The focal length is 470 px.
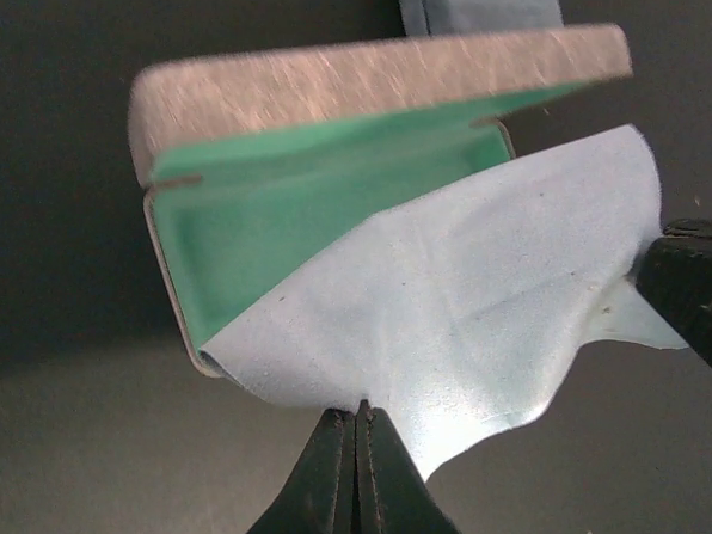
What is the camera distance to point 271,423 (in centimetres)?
17.7

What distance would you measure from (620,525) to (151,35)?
1.053 feet

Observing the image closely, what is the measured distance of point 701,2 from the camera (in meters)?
0.328

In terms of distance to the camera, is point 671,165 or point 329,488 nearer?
point 329,488

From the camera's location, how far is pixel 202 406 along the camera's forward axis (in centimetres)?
16.8

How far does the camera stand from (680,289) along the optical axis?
0.327 feet

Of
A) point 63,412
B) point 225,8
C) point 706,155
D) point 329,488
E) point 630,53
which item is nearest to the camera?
point 329,488

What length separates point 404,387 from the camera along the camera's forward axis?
0.328 ft

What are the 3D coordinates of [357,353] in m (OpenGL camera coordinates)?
(0.000, -0.017, -0.093)

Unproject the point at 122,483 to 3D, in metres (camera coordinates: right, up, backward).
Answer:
(-0.079, -0.073, -0.155)

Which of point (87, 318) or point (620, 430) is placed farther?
point (620, 430)

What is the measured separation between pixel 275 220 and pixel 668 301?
13.3 cm

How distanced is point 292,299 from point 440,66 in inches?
2.98

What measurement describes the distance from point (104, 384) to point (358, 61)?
131mm

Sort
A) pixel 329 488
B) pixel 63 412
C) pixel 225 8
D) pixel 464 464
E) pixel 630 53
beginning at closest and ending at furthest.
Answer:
pixel 329 488 → pixel 63 412 → pixel 225 8 → pixel 464 464 → pixel 630 53

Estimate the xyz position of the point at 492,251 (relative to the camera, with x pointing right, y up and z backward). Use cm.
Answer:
(3.1, 0.3, -10.4)

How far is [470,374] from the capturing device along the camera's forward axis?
0.349 ft

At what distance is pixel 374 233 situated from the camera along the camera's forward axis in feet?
0.312

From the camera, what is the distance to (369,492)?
0.205 ft

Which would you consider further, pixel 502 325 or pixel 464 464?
pixel 464 464

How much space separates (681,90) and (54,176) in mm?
363

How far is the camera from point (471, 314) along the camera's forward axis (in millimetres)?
104

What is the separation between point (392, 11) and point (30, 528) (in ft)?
0.809
